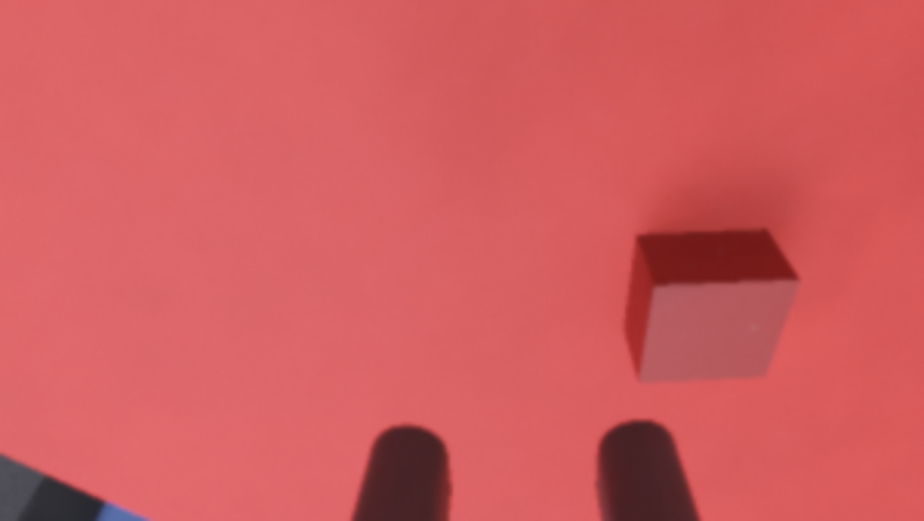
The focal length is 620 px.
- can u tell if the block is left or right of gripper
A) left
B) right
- B
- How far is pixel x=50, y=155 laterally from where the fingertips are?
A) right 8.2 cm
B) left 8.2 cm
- B
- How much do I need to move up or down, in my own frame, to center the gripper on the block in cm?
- Up 1.0 cm
